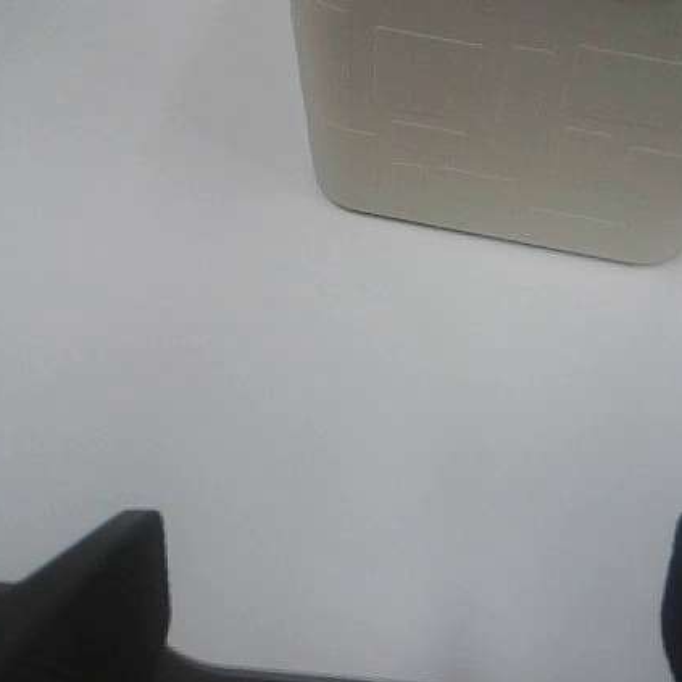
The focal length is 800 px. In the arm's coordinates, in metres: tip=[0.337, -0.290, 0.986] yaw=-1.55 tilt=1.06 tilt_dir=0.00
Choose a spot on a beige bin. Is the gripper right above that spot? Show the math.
Beige bin: pixel (545, 113)
Where the gripper would land: below the picture
Gap right in the picture ≈ 0.056 m
Gap up in the picture ≈ 0.216 m
Picture right, in the arm's axes = (cos(yaw), sin(yaw)) = (cos(-1.55), sin(-1.55)) = (0.021, -1.000)
Picture up, in the arm's axes = (-sin(yaw), cos(yaw)) = (1.000, 0.021)
Move = gap right · picture right + gap up · picture up = 0.056 · (0.021, -1.000) + 0.216 · (1.000, 0.021) = (0.217, -0.051) m
New position = tip + move = (0.337, -0.290) + (0.217, -0.051) = (0.554, -0.341) m
Distance to move = √(0.217² + (-0.051)²) = 0.223 m
Lined up (within 0.02 m)? 0.223 ≥ 0.02, so no
